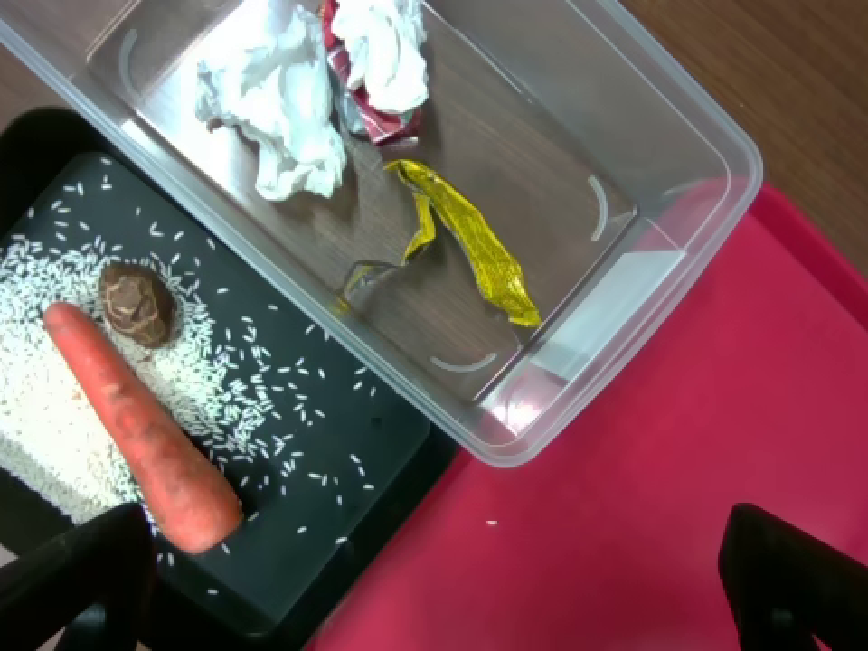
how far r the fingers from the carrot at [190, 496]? 23.8 cm.
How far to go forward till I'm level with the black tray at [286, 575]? 16.6 cm.
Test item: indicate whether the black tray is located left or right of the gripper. Left.
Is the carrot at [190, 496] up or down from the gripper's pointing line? Down.
